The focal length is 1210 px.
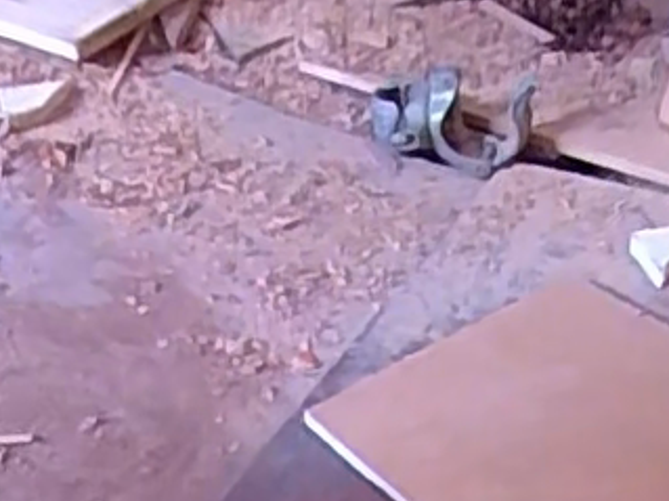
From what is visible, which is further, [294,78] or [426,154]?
[294,78]

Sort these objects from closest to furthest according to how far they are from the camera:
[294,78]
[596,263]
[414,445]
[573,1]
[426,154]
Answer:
1. [414,445]
2. [596,263]
3. [426,154]
4. [294,78]
5. [573,1]

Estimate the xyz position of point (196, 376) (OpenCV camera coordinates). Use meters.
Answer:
(-0.086, 0.078, 0.758)

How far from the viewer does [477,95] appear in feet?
3.354

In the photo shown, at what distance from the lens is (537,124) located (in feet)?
3.233

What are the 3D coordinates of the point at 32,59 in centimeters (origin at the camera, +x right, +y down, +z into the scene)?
(-25.9, -16.4, 107.4)

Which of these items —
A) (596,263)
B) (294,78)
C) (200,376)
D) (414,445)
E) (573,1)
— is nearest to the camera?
(414,445)

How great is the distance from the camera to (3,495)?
0.679m

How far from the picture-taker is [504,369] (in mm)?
728

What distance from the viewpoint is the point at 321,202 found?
0.934 m

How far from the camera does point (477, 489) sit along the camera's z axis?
0.643 metres

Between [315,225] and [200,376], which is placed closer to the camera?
[200,376]

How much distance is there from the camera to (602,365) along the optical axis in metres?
0.730

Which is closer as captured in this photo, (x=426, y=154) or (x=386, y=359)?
(x=386, y=359)

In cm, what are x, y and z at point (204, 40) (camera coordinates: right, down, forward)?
(-11.7, -19.0, 112.1)

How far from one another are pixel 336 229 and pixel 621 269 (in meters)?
0.212

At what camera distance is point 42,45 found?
1.079 m

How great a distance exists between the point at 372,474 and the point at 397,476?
1.5cm

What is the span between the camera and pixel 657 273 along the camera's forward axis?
0.804 metres

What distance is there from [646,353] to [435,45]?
0.447m

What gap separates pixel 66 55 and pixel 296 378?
447 mm

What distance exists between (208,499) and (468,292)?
243 mm

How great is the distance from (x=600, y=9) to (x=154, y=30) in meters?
0.438
